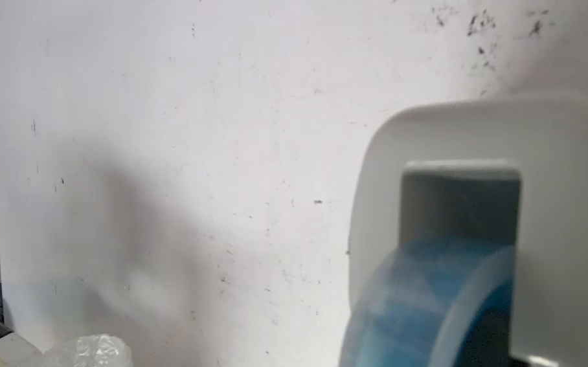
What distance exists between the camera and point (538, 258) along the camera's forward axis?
59mm

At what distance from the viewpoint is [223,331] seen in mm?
219

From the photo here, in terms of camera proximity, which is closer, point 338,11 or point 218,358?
point 338,11

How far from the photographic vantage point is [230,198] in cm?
21.4

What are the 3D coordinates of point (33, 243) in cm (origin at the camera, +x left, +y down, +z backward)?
(28.1, 6.7, -52.5)

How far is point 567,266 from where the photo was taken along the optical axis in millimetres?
56

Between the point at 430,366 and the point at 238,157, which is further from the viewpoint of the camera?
the point at 238,157

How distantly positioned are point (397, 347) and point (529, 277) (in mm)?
22

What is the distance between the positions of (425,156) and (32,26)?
505 millimetres

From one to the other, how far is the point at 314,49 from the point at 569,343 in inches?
5.36

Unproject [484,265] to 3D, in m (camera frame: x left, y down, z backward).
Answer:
(-0.030, 0.012, -0.064)

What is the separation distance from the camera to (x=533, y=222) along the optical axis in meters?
0.06

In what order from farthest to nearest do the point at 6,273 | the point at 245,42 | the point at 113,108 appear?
the point at 6,273 → the point at 113,108 → the point at 245,42

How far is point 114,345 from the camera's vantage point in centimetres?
21.7

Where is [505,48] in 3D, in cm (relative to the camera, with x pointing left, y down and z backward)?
(-5.6, -3.2, -11.3)

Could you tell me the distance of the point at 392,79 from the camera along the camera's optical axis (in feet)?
0.47

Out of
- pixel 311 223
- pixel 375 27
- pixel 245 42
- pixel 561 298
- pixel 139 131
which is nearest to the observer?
pixel 561 298

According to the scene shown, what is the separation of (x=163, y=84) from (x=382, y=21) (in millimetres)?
157

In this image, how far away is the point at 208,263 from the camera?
229mm

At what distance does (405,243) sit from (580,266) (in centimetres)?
3.1

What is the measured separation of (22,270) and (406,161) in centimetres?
61.4

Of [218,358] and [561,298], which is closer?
[561,298]

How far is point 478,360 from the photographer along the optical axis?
65 mm
